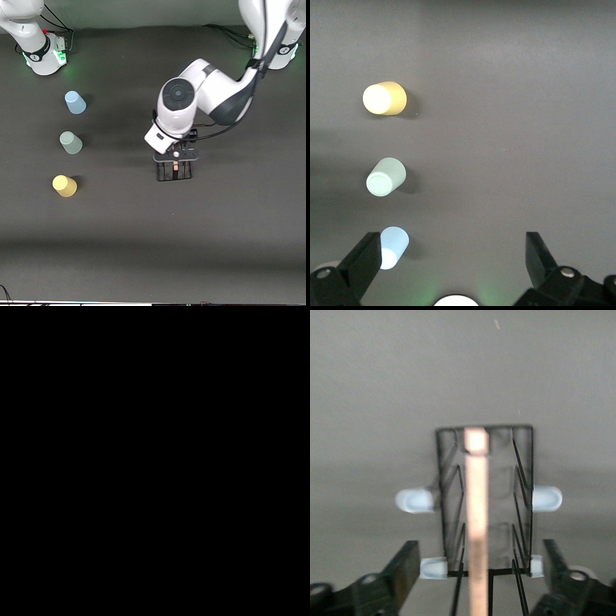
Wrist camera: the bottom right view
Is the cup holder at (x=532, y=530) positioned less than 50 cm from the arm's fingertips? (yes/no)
Yes.
